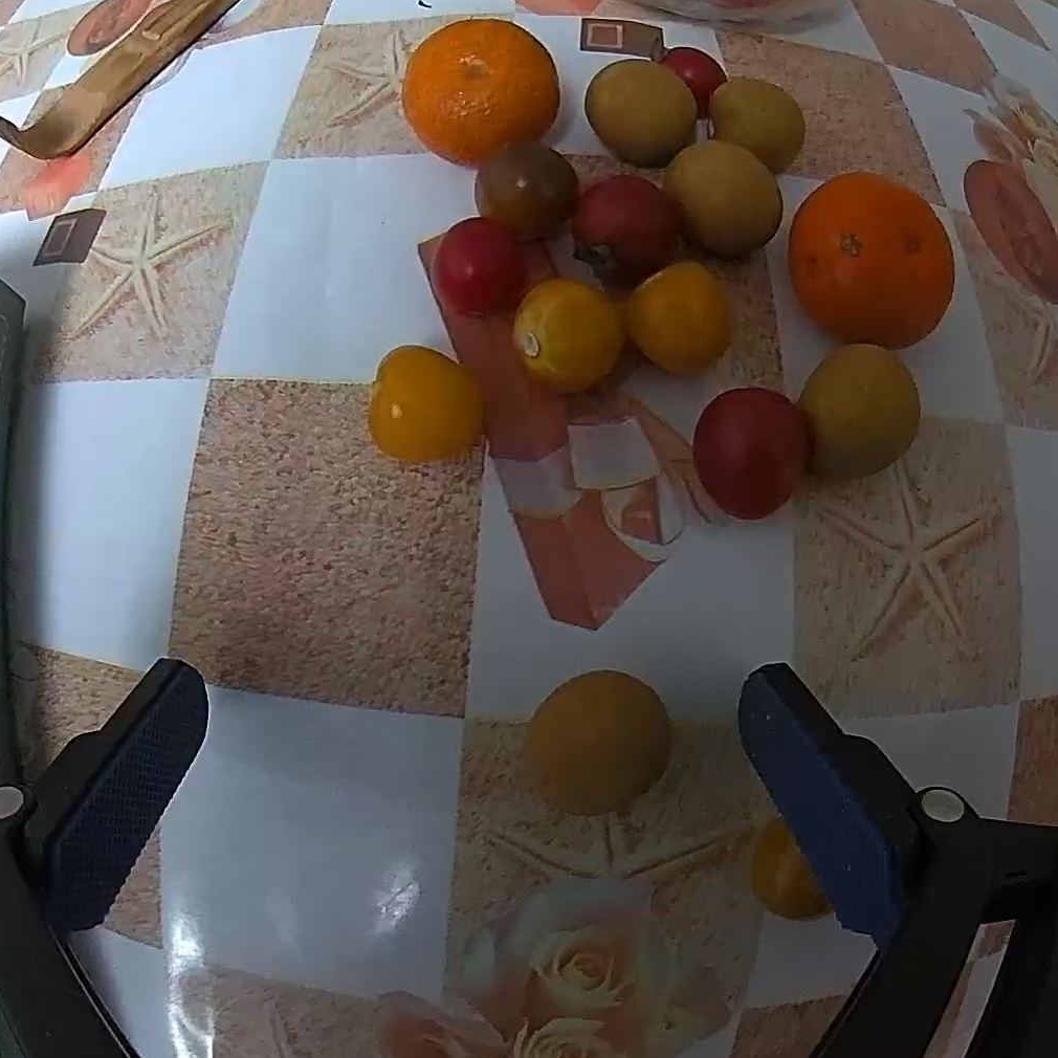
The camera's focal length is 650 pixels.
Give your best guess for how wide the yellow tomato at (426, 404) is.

I'd say 2.1 centimeters.

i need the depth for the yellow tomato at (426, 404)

The yellow tomato at (426, 404) sits about 11.5 centimeters away.

